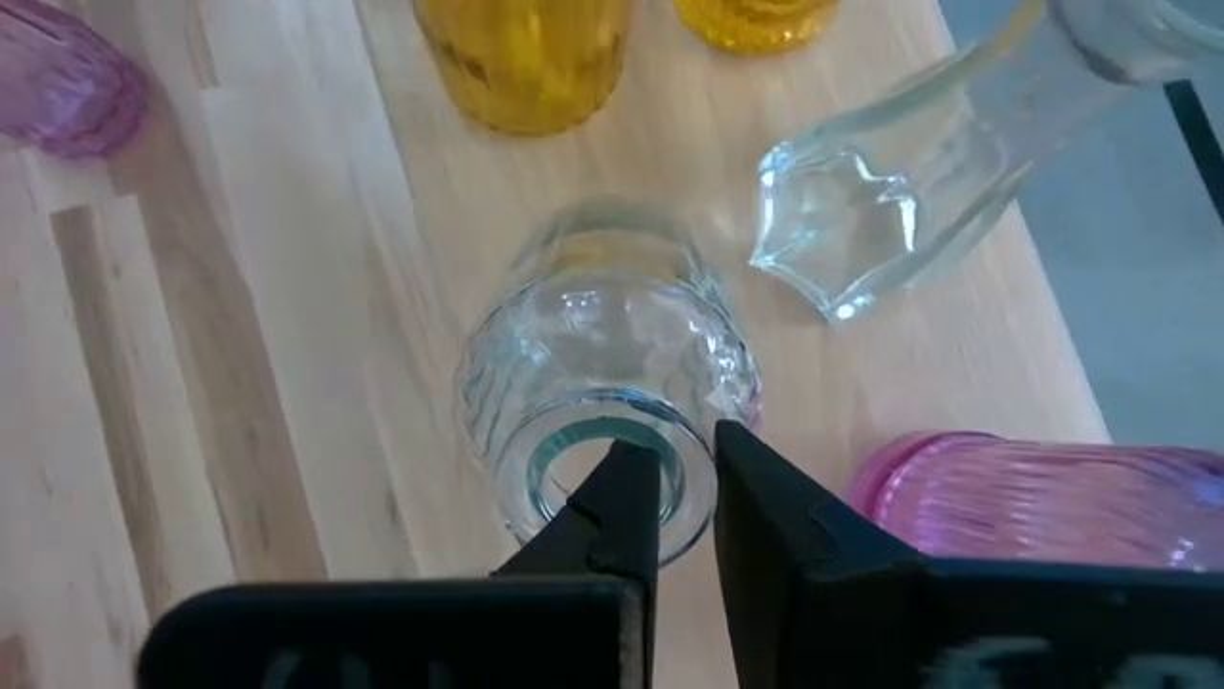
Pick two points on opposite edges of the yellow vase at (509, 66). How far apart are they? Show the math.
Physical size ≈ 5.3 cm
Edge pixels: (438, 66), (620, 66)
Apparent size = 620 - 438 = 182 px
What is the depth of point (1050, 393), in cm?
20.6
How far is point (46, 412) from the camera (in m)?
0.32
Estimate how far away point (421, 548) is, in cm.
32.3
